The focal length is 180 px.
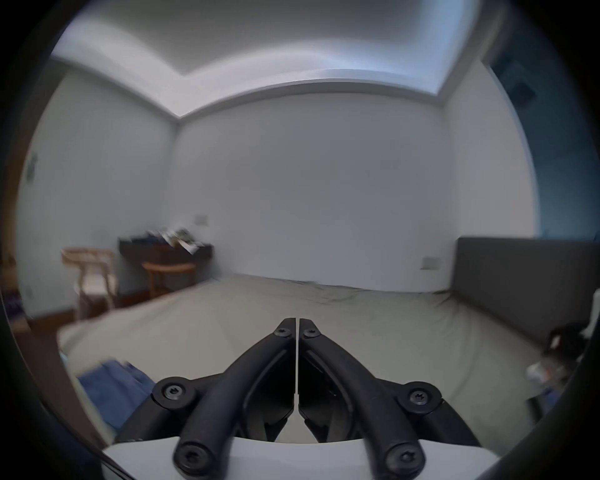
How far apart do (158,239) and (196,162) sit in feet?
3.351

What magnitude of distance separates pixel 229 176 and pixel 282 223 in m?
0.753

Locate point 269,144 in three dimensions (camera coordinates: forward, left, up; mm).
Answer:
(1537, 295, 927)

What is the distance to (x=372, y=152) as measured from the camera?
1344 millimetres

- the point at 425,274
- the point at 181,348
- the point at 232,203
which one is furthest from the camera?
the point at 232,203

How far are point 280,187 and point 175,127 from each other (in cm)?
192.2

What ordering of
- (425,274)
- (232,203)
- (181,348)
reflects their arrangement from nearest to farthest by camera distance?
(181,348), (425,274), (232,203)

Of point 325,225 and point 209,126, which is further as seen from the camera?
point 209,126

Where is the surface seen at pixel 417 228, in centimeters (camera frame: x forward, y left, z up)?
(127.6, -97.5, 10.2)

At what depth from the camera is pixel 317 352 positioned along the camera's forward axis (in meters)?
0.071

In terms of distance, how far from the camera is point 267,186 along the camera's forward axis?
5.048ft

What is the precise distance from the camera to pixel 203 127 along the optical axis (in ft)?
5.616

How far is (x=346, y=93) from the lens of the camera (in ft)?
4.503

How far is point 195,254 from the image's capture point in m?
1.375

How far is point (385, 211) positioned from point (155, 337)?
5.331ft

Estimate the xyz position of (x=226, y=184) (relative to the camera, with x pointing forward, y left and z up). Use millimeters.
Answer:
(1625, 733, 562)

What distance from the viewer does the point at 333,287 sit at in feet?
4.581

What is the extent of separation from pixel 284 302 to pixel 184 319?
1.875 feet

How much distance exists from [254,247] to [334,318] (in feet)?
3.238

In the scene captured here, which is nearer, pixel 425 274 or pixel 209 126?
pixel 425 274

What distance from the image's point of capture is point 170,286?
1.364 m

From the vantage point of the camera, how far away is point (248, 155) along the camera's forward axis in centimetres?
158.1

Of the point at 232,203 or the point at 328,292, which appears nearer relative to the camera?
the point at 328,292
